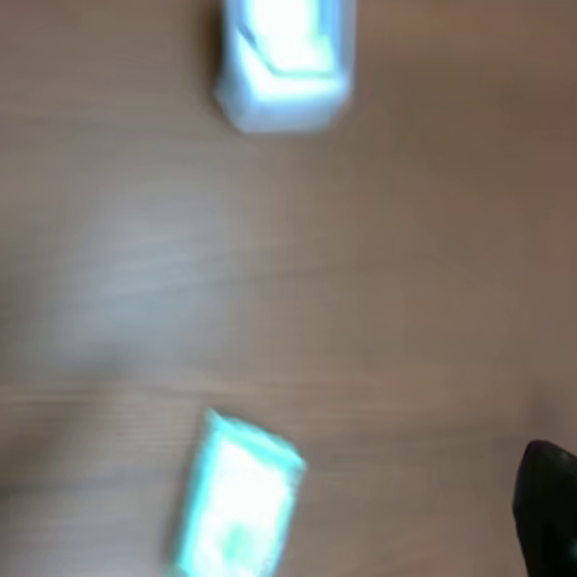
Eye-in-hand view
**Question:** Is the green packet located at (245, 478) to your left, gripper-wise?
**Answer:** no

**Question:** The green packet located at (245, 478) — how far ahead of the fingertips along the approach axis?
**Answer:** roughly 24.8cm

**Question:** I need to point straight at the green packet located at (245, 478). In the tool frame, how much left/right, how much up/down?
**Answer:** 1.8cm to the right and 26.3cm down

